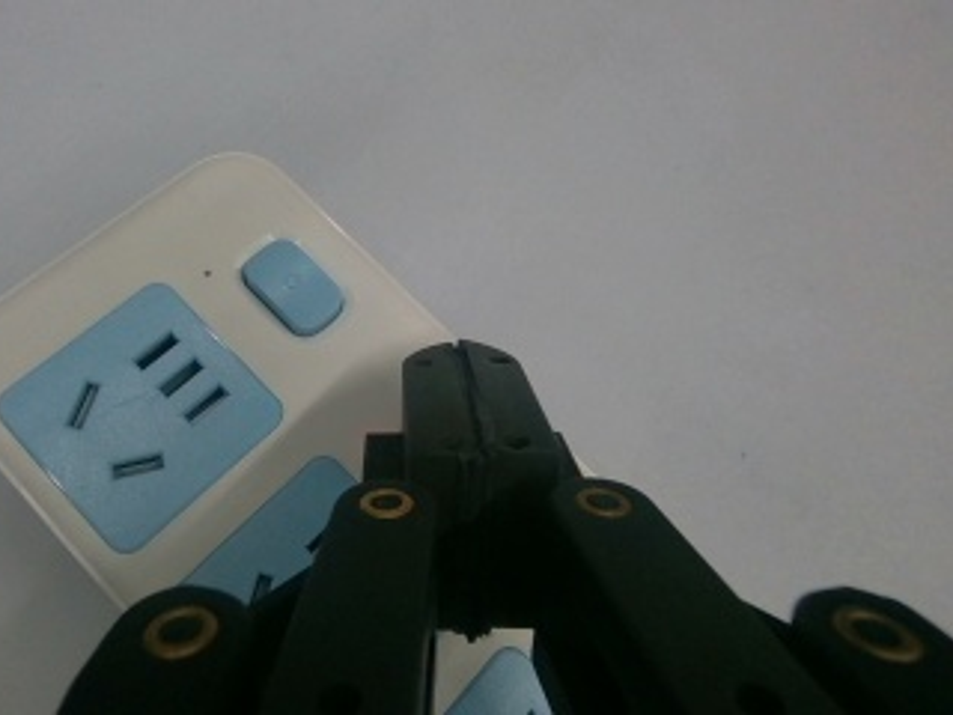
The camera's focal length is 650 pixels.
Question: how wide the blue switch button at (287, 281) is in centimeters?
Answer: The blue switch button at (287, 281): about 1.2 cm.

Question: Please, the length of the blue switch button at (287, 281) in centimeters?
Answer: It comes to about 1.8 cm.

